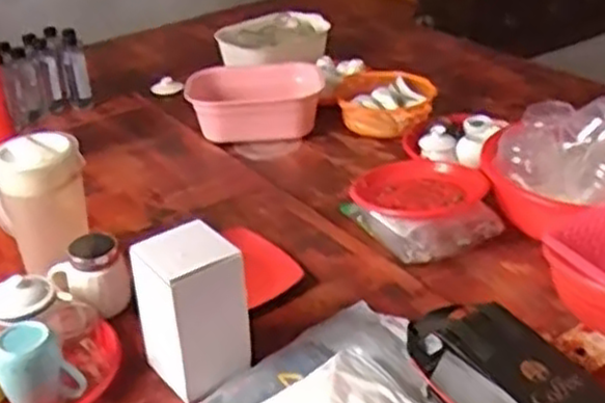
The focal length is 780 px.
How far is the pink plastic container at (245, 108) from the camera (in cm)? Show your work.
Edges: (183, 94), (323, 86)
Actual size: about 31.9 cm
Size in pixels = sqrt((323 - 183)^2 + (94 - 86)^2) = 140 px
Depth = focal length * actual size / size in pixels = 780 * 31.9 / 140 = 177.7 cm
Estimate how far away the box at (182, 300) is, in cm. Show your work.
Edges: (176, 226), (206, 395)
Actual size: about 22.4 cm
Size in pixels = sqrt((206 - 176)^2 + (395 - 226)^2) = 172 px
Depth = focal length * actual size / size in pixels = 780 * 22.4 / 172 = 101.6 cm
